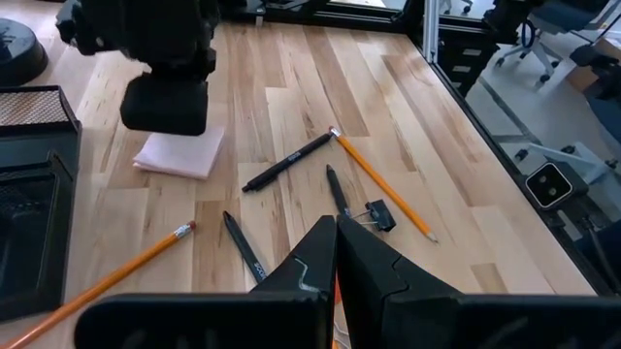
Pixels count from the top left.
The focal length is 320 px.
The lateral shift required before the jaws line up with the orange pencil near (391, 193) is 7.9 cm to the right.
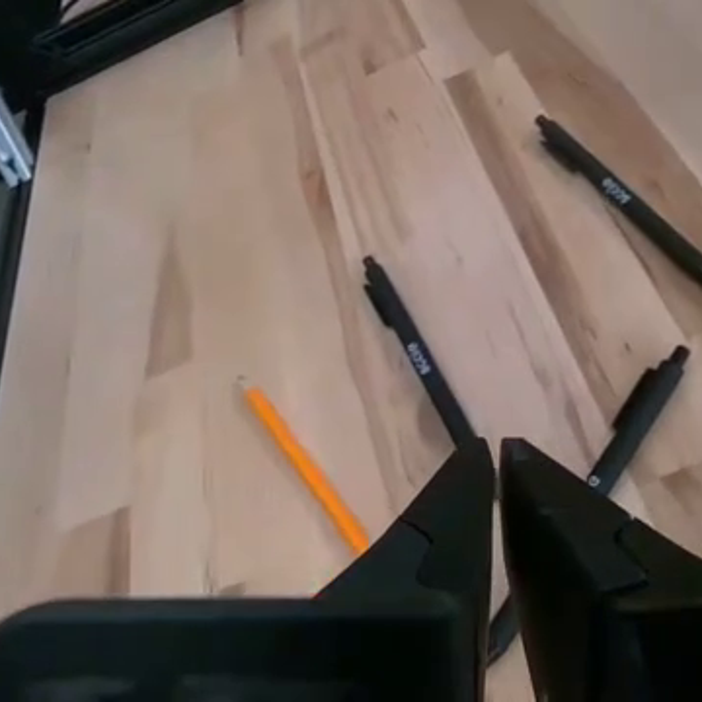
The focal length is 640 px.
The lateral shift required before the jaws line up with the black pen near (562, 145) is 4.9 cm to the right.
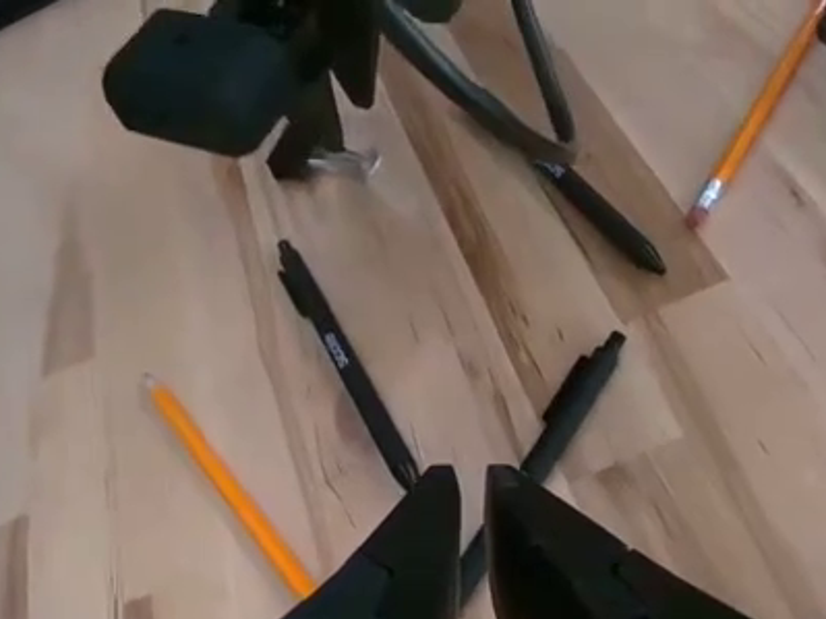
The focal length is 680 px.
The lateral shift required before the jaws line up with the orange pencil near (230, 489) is 8.4 cm to the left.
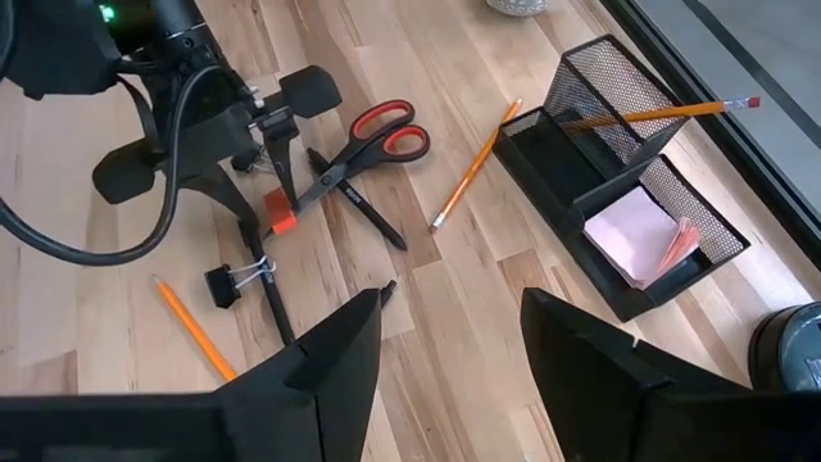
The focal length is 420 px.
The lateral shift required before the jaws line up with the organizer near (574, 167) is 13.3 cm to the right.
